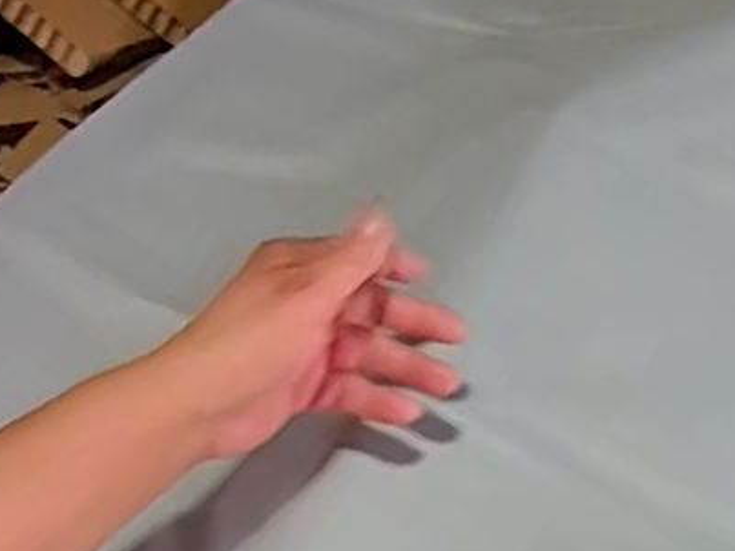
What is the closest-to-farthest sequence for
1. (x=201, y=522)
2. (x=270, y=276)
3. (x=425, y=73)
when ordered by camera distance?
1. (x=270, y=276)
2. (x=201, y=522)
3. (x=425, y=73)

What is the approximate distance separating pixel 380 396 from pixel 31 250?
32.6cm

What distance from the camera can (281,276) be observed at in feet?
1.460

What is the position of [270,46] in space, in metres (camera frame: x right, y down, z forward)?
(-0.076, -0.178, 0.814)

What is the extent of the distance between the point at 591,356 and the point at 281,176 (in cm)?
29.5

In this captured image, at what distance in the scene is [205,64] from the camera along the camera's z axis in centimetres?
82.5

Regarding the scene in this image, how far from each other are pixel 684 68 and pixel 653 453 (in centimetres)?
28.9

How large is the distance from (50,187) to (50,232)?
32 mm

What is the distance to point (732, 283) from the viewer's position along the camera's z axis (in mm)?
622

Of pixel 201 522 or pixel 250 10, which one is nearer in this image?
pixel 201 522

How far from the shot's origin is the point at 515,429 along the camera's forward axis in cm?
56.3

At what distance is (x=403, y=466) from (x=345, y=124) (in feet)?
1.042

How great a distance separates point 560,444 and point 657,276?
123 mm

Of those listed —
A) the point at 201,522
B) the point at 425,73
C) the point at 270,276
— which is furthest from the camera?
the point at 425,73

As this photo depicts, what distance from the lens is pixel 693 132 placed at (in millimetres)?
681

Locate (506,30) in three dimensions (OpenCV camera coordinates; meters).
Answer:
(0.100, -0.179, 0.774)

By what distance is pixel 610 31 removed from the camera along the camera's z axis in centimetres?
76.6

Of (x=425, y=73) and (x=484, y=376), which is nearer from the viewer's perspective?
(x=484, y=376)

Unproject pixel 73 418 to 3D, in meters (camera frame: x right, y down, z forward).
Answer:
(-0.112, 0.054, 0.403)

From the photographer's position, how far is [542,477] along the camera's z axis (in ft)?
1.799

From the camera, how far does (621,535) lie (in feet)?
1.754

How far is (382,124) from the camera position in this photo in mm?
773
